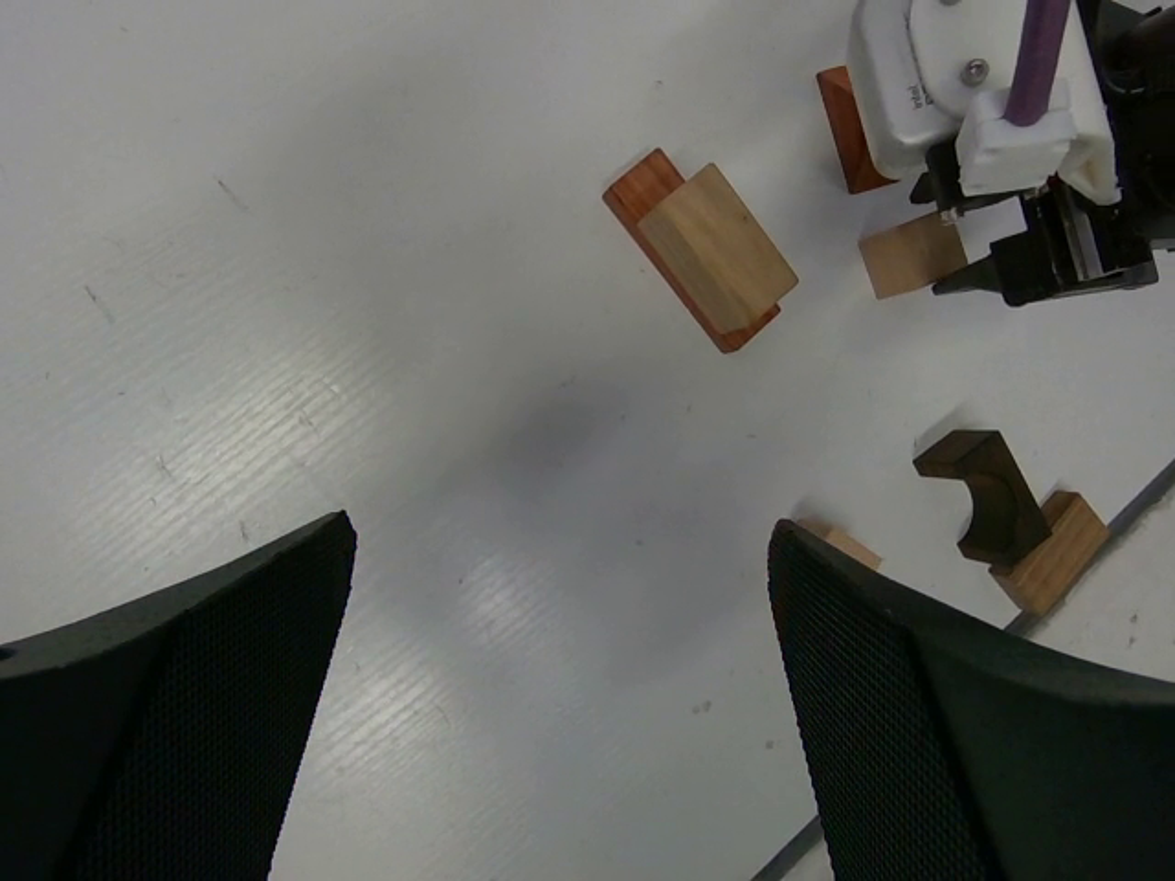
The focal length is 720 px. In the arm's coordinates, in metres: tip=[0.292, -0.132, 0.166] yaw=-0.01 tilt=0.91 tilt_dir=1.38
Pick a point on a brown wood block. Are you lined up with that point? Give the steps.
Brown wood block: at (1038, 582)
Where the gripper would land if it went straight down: (491, 488)
Offset right in the image ≈ 0.271 m
Offset up in the image ≈ -0.048 m
Image right, in the arm's axes = (cos(yaw), sin(yaw)) = (cos(-0.01), sin(-0.01)) = (1.000, -0.010)
Image up, in the arm's axes = (-sin(yaw), cos(yaw)) = (0.010, 1.000)
Move = offset right · image right + offset up · image up = 0.271 · (1.000, -0.010) + (-0.048) · (0.010, 1.000) = (0.271, -0.051) m
New position = tip + move = (0.292, -0.132) + (0.271, -0.051) = (0.563, -0.183) m
Distance to move = √(0.271² + (-0.051)²) = 0.276 m
Lined up (within 0.02 m)? 0.276 ≥ 0.02, so no
